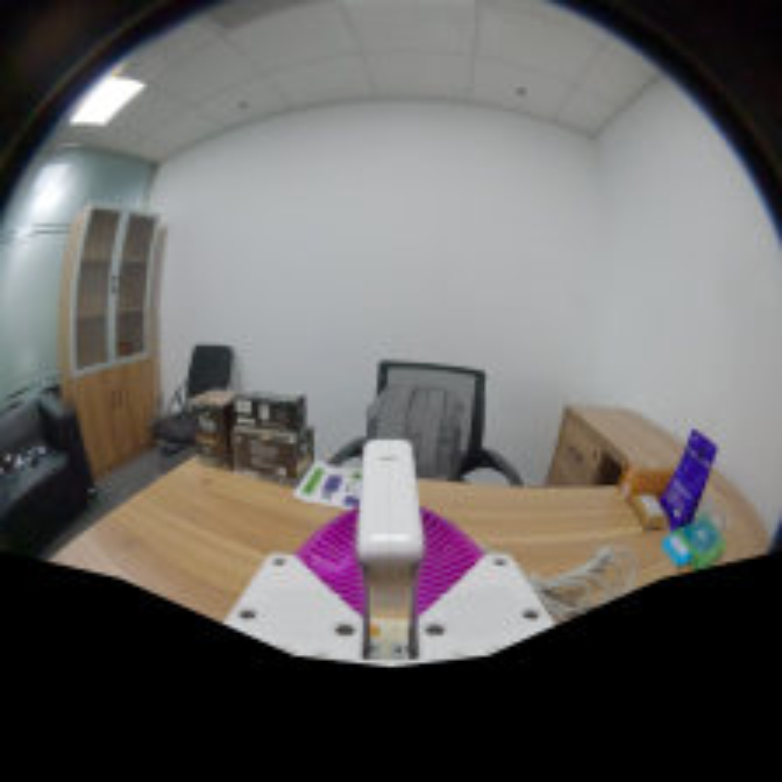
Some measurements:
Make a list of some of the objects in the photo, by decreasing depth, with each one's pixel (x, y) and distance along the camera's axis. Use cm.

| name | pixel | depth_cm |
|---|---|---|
| black office chair | [211, 364] | 170.1 |
| black office chair | [462, 385] | 113.2 |
| wooden drawer cabinet | [581, 455] | 102.1 |
| gray backpack | [424, 417] | 99.6 |
| small cardboard box | [270, 455] | 52.1 |
| small cardboard box | [214, 410] | 51.5 |
| small cardboard box | [267, 410] | 51.1 |
| white cable | [584, 588] | 29.1 |

